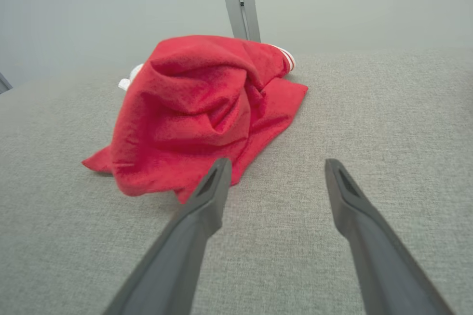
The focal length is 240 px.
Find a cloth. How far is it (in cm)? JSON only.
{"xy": [212, 102], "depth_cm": 16.4}
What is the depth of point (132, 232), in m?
0.174
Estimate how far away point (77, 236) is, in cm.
17.9
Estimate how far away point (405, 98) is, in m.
0.250
